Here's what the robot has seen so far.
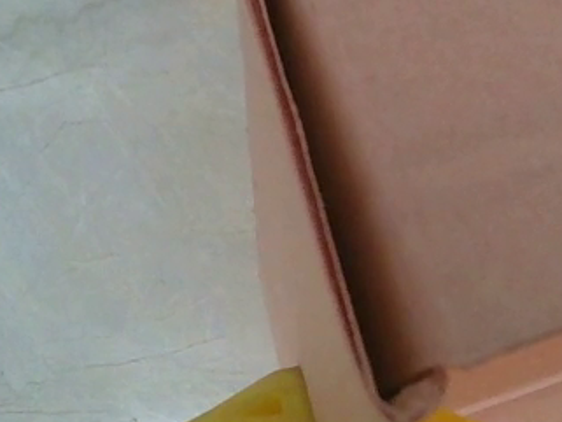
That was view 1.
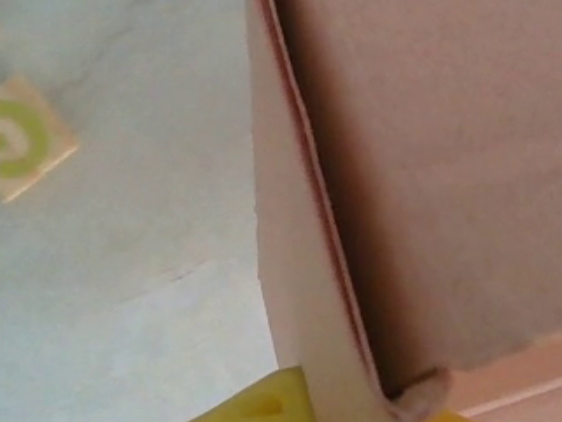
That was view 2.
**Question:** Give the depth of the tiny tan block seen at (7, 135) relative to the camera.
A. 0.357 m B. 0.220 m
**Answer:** B. 0.220 m

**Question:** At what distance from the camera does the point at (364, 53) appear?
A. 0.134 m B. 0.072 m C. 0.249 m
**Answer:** B. 0.072 m

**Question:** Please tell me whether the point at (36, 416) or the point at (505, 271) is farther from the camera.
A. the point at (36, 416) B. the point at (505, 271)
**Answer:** A. the point at (36, 416)

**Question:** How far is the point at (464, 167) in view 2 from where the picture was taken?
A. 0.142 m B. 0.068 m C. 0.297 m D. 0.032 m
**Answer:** B. 0.068 m

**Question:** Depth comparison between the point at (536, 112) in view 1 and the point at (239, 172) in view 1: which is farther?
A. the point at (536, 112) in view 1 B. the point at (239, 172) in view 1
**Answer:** B. the point at (239, 172) in view 1

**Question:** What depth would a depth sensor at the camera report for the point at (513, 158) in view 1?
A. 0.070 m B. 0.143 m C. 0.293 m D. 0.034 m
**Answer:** A. 0.070 m

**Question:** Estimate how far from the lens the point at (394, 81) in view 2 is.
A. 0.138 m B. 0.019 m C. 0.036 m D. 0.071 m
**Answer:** D. 0.071 m

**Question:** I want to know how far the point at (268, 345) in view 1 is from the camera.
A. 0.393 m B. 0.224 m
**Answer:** B. 0.224 m

